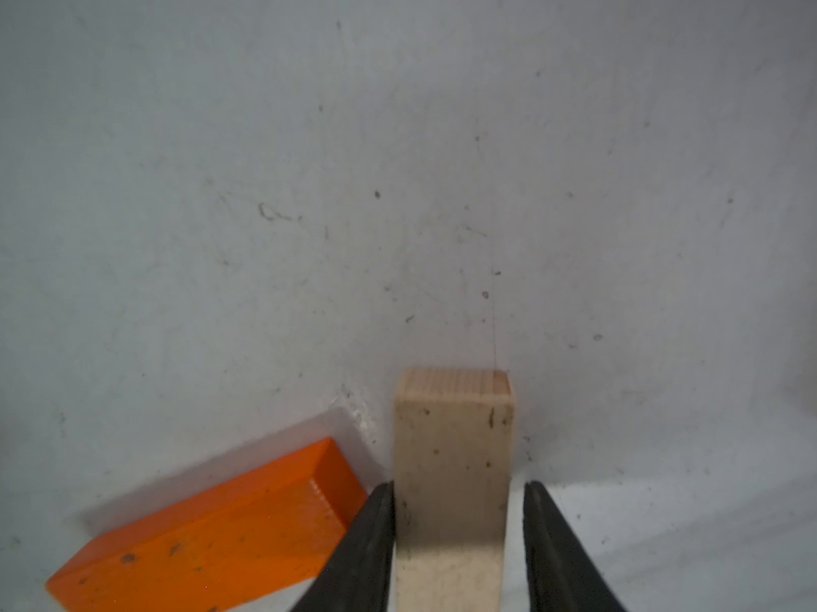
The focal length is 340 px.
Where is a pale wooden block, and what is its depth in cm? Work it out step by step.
Pixel: (453, 406)
Edges: (395, 490), (508, 491)
Size in pixels = √((508 - 395)² + (491 - 490)²) = 113 px
Physical size ≈ 2.8 cm
Distance from the camera = focal length × physical size / size in pixels = 340 × 2.8 / 113 = 8.4 cm
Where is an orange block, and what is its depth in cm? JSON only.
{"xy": [232, 544], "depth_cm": 9.0}
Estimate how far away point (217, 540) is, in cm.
9.0
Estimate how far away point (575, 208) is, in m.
0.080
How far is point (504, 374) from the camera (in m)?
0.090
